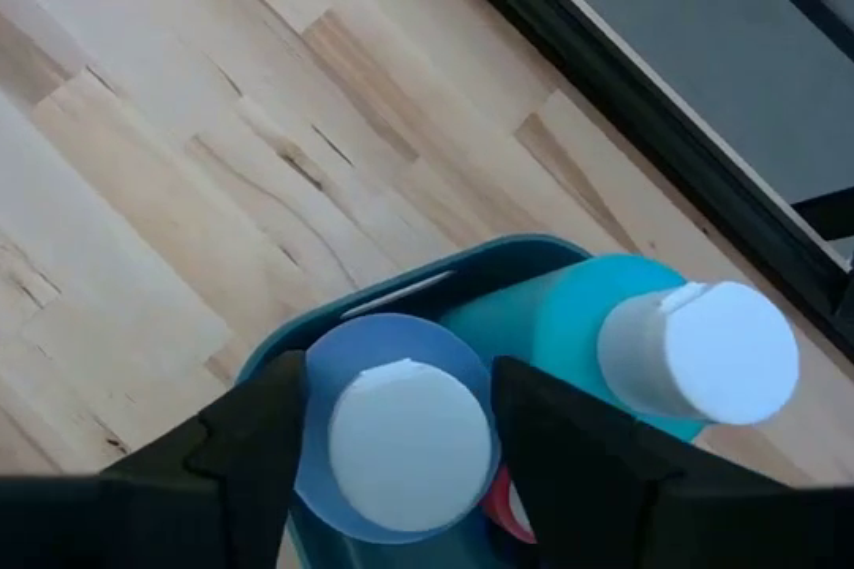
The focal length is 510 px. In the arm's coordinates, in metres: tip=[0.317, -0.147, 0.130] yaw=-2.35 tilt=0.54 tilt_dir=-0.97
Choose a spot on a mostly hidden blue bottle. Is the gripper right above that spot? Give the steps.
Mostly hidden blue bottle: pixel (391, 425)
Going straight down, the gripper lands at: (402, 373)
Offset right in the image ~ -0.005 m
Offset up in the image ~ -0.009 m
Image right, in the arm's axes = (cos(yaw), sin(yaw)) = (cos(-2.35), sin(-2.35)) = (-0.703, -0.711)
Image up, in the arm's axes = (-sin(yaw), cos(yaw)) = (0.711, -0.703)
Move = offset right * image right + offset up * image up = -0.005 * (-0.703, -0.711) + (-0.009) * (0.711, -0.703) = (-0.003, 0.010) m
New position = tip + move = (0.317, -0.147) + (-0.003, 0.010) = (0.314, -0.137) m
Distance to move = sqrt((-0.003)**2 + 0.010**2) = 0.010 m
Lined up (within 0.02 m)? 0.010 < 0.02, so yes
